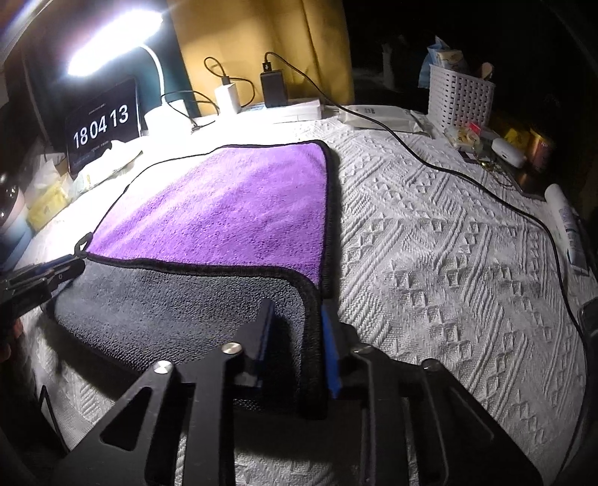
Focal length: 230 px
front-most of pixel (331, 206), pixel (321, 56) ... pixel (331, 206)
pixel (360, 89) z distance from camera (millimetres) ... 371
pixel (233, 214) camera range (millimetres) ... 200
